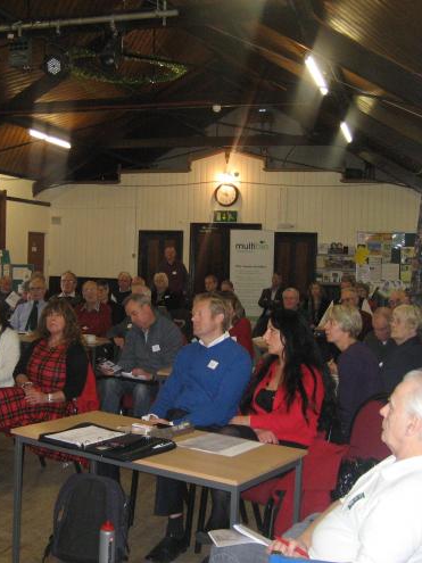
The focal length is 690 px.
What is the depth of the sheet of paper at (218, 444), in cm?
312.3
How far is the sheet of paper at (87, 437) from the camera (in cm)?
318.6
